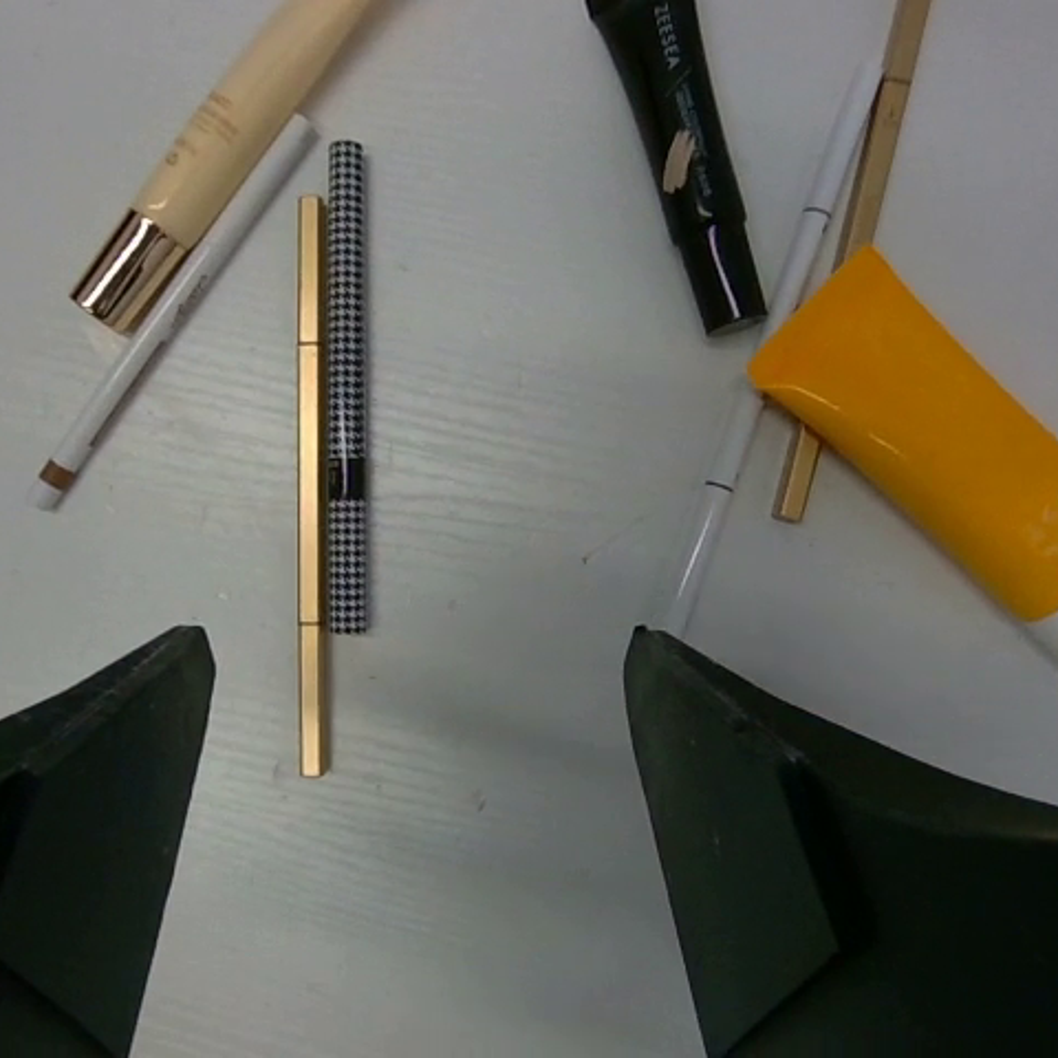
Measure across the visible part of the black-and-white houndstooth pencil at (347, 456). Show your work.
Real size ~ 12.8 cm
Edge pixels: (346, 142), (349, 633)
Size in the image = sqrt((349 - 346)**2 + (633 - 142)**2) = 491 px
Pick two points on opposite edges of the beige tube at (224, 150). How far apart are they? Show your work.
Real size ~ 1.9 cm
Edge pixels: (187, 123), (251, 170)
Size in the image = sqrt((251 - 187)**2 + (170 - 123)**2) = 79 px
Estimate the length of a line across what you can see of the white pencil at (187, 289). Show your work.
Real size ~ 12.7 cm
Edge pixels: (34, 506), (308, 119)
Size in the image = sqrt((308 - 34)**2 + (506 - 119)**2) = 474 px
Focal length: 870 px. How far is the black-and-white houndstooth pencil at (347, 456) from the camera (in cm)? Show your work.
Distance = focal length * real size / size in the image = 870 * 12.8 / 491 = 22.7 cm
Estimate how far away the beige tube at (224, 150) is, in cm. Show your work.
Distance = focal length * real size / size in the image = 870 * 1.9 / 79 = 20.9 cm
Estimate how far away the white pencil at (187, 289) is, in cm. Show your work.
Distance = focal length * real size / size in the image = 870 * 12.7 / 474 = 23.3 cm
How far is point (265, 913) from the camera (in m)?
0.228
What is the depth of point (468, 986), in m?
0.222
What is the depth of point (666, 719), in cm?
12.2
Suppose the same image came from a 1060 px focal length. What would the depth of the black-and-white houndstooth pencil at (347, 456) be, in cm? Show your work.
Distance = focal length * real size / size in the image = 1060 * 12.8 / 491 = 27.6 cm
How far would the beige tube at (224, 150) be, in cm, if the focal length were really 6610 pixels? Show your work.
Distance = focal length * real size / size in the image = 6610 * 1.9 / 79 = 159.0 cm
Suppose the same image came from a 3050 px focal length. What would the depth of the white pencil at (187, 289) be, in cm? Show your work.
Distance = focal length * real size / size in the image = 3050 * 12.7 / 474 = 81.7 cm
